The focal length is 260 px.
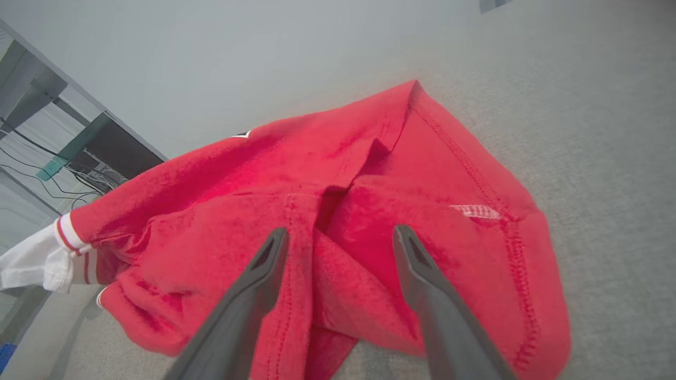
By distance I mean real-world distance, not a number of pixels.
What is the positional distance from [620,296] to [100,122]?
1838mm

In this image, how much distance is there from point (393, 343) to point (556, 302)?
0.067 metres

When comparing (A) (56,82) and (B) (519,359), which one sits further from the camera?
(A) (56,82)

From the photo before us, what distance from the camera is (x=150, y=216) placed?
0.237 meters

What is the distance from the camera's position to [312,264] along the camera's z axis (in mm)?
120

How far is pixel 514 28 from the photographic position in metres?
0.230

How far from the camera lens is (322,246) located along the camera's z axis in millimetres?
121

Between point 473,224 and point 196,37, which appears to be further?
point 196,37

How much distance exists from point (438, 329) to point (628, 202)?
0.373 feet

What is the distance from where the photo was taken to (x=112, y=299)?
0.186 meters

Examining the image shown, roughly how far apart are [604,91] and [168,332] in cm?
29.8

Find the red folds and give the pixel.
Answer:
(359,211)

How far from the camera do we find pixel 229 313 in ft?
0.224

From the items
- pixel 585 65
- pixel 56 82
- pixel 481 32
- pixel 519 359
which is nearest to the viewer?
pixel 519 359

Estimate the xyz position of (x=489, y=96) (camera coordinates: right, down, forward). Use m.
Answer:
(0.110, -0.083, 0.185)

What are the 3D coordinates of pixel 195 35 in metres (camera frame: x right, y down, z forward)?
(-0.318, -0.398, 0.576)

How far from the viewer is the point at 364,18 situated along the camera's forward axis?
53.7 cm

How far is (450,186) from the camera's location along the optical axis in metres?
0.154
